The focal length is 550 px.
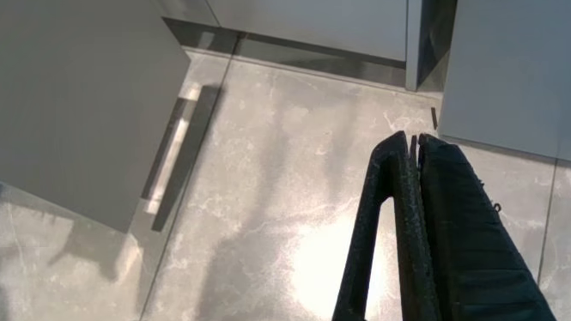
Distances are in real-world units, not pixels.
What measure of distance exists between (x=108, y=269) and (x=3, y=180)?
33.9 cm

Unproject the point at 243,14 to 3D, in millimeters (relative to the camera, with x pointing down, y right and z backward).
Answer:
(-221, -59, -849)

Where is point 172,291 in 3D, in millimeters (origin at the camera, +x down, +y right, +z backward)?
(205, -172, -890)

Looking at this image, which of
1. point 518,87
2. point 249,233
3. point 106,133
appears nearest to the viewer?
point 518,87

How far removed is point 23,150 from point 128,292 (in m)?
0.348

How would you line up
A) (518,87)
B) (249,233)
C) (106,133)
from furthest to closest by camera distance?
(249,233), (106,133), (518,87)

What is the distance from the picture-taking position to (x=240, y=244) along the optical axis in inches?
34.95

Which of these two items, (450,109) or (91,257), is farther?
(91,257)

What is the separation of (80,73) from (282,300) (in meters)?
0.426

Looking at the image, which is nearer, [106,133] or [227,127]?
[106,133]

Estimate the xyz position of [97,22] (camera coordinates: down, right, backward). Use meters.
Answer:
(-0.164, -0.219, -0.695)

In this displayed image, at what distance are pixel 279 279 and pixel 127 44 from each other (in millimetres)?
402

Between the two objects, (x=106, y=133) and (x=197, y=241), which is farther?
(x=197, y=241)

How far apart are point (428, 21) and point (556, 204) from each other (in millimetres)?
349

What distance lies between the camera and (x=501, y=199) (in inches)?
32.34

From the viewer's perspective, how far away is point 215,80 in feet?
3.214

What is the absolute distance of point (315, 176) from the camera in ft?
2.930

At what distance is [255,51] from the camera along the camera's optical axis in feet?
3.205

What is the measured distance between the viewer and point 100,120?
746 millimetres

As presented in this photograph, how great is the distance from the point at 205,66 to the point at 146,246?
1.058 ft

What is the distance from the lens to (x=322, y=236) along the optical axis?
2.833 ft

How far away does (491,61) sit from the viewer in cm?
60.9

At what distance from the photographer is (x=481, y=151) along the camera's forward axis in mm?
848
